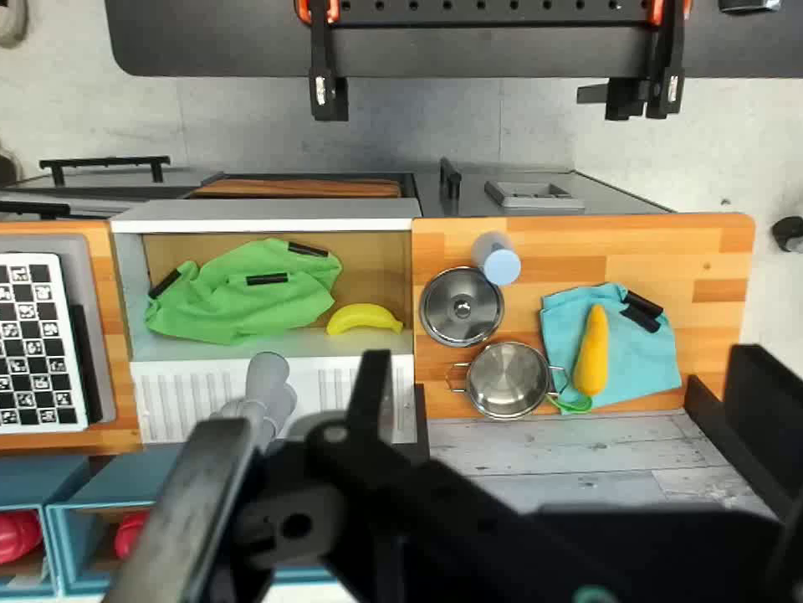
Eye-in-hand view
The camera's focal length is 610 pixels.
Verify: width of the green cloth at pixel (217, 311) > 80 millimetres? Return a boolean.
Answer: true
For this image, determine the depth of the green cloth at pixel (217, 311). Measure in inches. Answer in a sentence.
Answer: The green cloth at pixel (217, 311) lies at roughly 29.9 inches from the camera.
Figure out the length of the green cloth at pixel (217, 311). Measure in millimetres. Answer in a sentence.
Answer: In real life, the green cloth at pixel (217, 311) is about 245 millimetres long.
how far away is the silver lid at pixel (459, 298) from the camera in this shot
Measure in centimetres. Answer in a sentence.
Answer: In this image, the depth of the silver lid at pixel (459, 298) is roughly 70.4 centimetres.
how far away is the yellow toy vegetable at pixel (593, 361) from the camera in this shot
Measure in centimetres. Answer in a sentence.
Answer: From the viewpoint of this photo, the yellow toy vegetable at pixel (593, 361) is 68.5 centimetres away.
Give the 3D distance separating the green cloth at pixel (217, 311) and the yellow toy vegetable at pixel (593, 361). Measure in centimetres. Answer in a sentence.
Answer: The vector from the green cloth at pixel (217, 311) to the yellow toy vegetable at pixel (593, 361) has a length of 45.7 centimetres.
